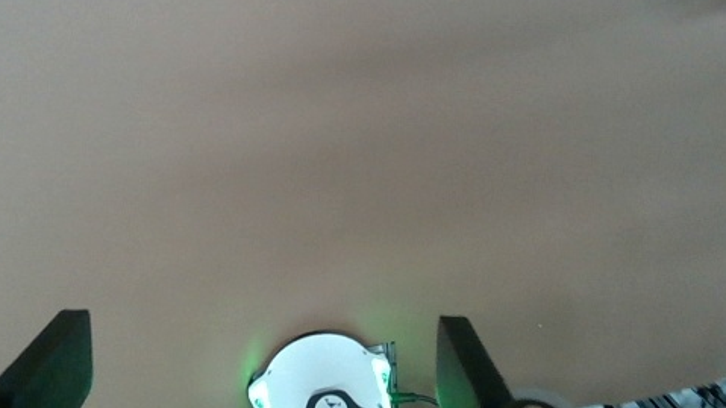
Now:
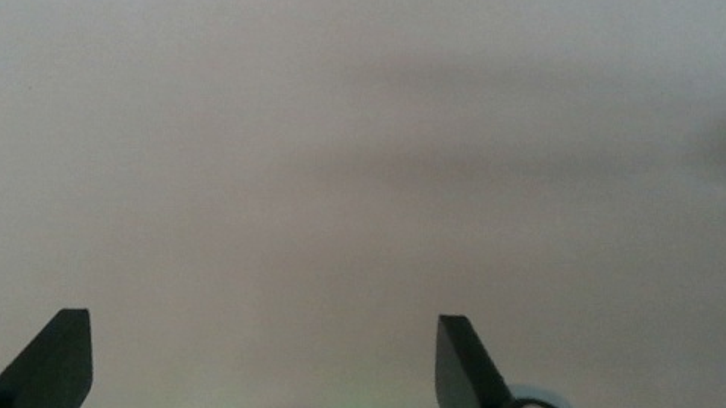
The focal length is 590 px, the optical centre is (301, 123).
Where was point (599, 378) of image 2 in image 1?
[594, 223]
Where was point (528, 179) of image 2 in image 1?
[507, 52]
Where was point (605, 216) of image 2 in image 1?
[582, 73]
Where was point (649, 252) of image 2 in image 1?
[626, 99]
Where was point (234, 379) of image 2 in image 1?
[262, 297]
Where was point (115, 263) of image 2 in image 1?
[124, 213]
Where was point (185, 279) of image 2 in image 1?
[196, 215]
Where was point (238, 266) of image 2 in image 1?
[245, 191]
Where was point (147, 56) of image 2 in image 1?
[111, 2]
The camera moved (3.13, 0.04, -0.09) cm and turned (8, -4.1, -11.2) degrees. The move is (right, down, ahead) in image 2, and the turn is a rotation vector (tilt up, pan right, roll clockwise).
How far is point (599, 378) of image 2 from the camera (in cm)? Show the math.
In image 1: (594, 223)
Lens distortion: small
Corrected for the turn = (594, 223) rotated by (-8, 4.1, 11.2) degrees = (626, 381)
Disparity in x = 626 - 599 = 27 px
Pixels from centre = 626 - 301 = 325 px
Depth = (focal length * move right - pixels from centre * move ahead) / disparity = (590 * 3.13 - 325 * (-0.09)) / 27 = (1846.7 - (-29.25)) / 27 = 1875.95 / 27 = 69.5 cm
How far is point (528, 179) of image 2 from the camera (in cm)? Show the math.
In image 1: (507, 52)
Lens distortion: small
Corrected for the turn = (507, 52) rotated by (-8, 4.1, 11.2) degrees = (557, 180)
Disparity in x = 557 - 528 = 29 px
Pixels from centre = 557 - 301 = 256 px
Depth = (focal length * move right - pixels from centre * move ahead) / disparity = (590 * 3.13 - 256 * (-0.09)) / 29 = (1846.7 - (-23.04)) / 29 = 1869.74 / 29 = 64.5 cm
